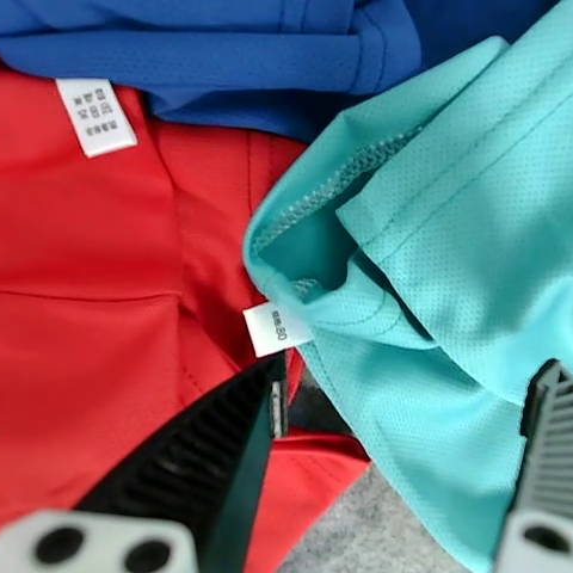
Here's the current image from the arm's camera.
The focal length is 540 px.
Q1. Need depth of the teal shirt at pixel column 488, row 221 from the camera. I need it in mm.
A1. 132 millimeters

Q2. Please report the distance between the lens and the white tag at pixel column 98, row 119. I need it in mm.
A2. 124 millimeters

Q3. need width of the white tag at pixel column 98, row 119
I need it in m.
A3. 0.012 meters

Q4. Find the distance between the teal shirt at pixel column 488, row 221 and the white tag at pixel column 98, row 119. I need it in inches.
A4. 3.7 inches

